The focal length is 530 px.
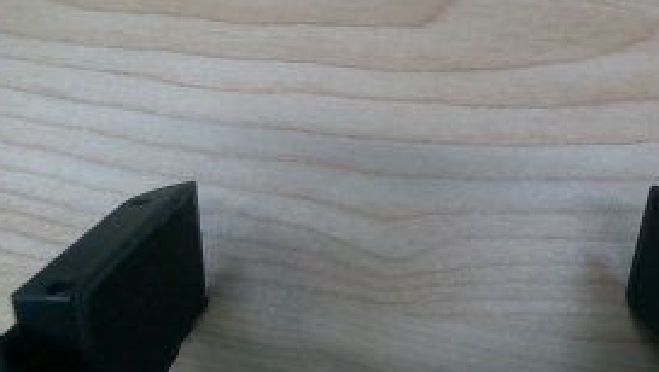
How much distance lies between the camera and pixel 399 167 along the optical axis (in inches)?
4.46

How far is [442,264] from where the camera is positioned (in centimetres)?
10.2

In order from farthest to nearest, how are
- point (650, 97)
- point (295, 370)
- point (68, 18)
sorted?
point (68, 18)
point (650, 97)
point (295, 370)

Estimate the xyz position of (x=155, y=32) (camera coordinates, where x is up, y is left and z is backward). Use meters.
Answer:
(0.039, 0.044, -0.136)

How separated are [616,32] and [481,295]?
79 mm

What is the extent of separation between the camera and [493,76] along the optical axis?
12.3 centimetres

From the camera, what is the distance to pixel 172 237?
0.079 meters

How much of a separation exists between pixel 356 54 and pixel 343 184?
0.036 m

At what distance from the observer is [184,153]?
11.9 centimetres

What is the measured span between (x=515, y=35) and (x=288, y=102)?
0.059 metres

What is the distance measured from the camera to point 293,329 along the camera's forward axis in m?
0.099

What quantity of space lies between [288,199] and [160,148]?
1.26 inches

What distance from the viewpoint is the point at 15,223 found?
0.113 metres

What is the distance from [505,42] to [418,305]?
7.1 centimetres

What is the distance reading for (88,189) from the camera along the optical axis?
0.116 metres

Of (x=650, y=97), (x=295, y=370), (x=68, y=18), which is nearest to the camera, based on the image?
(x=295, y=370)

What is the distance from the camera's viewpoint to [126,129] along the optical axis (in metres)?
0.123

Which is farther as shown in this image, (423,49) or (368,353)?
(423,49)

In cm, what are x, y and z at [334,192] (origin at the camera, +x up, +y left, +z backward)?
(-0.1, -0.1, -11.2)

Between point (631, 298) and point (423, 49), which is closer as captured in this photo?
point (631, 298)

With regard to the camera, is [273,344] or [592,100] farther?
[592,100]

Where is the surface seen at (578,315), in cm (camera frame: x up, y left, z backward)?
(-2.4, -4.7, -9.6)
